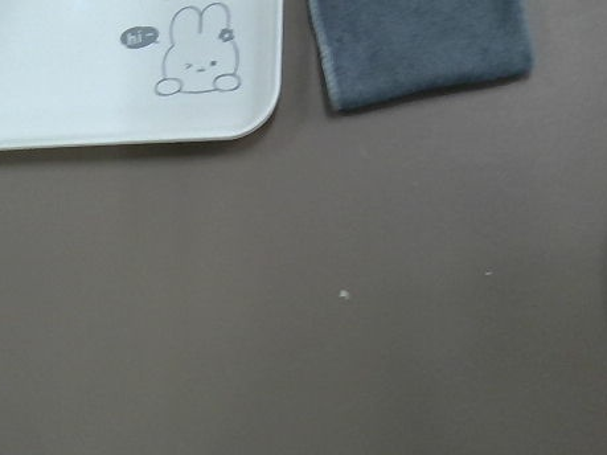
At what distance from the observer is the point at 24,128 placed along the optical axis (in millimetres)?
428

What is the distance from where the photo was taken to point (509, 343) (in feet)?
1.145

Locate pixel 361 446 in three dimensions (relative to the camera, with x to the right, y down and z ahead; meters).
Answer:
(0.034, 0.127, 0.353)

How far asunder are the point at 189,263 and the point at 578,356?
235mm

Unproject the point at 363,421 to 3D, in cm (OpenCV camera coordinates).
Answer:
(3.5, 11.3, 35.6)

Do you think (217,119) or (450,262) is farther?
(217,119)

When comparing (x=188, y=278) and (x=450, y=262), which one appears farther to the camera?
(x=188, y=278)

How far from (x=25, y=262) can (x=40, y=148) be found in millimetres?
81

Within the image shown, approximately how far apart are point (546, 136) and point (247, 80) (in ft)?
0.614

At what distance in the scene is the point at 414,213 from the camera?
0.371 metres

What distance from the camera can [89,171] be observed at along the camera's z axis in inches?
16.35

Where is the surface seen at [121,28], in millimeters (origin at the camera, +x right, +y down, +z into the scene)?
(-128, -140, 427)

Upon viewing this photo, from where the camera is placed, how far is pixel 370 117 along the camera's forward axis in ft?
1.264

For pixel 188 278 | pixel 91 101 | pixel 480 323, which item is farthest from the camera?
pixel 91 101

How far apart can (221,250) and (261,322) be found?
0.172 ft

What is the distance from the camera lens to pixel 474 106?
0.375 meters

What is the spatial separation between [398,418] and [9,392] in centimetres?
25.5

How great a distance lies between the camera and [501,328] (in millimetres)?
351

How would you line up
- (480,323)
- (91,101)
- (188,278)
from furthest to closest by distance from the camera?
(91,101) → (188,278) → (480,323)

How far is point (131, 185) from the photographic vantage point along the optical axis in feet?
1.337

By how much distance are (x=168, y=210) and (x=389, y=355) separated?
0.168 m

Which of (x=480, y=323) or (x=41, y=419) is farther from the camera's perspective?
(x=41, y=419)

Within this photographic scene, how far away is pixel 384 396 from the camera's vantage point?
0.356 metres
